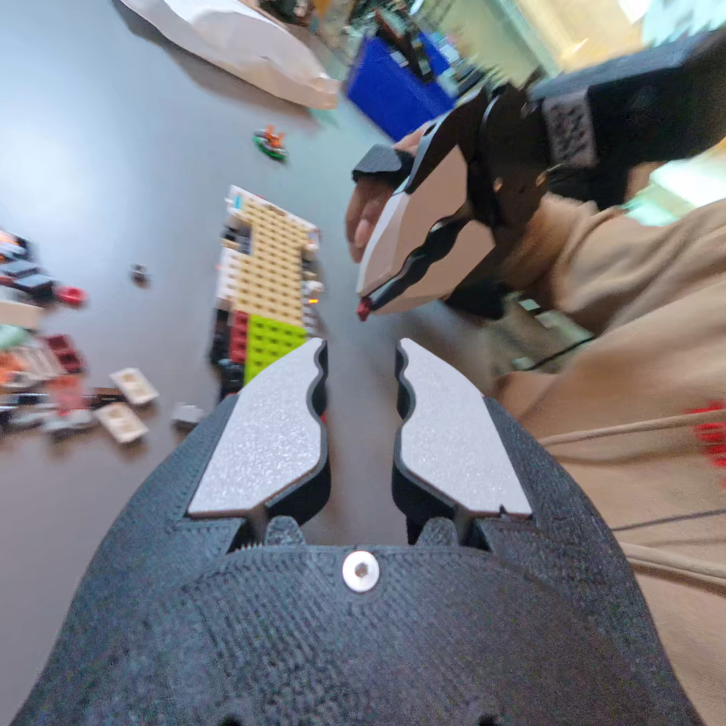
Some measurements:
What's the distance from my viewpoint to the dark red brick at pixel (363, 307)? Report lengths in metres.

0.172 m.

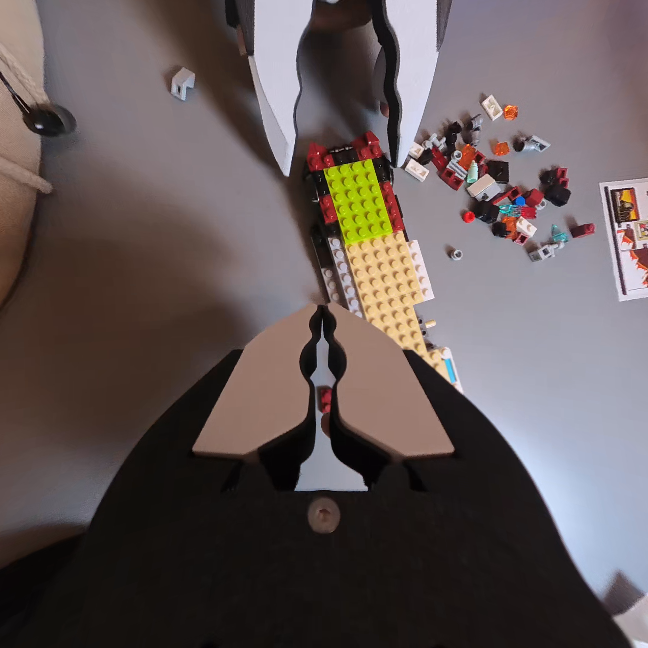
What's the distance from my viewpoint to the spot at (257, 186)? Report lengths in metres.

0.184 m.

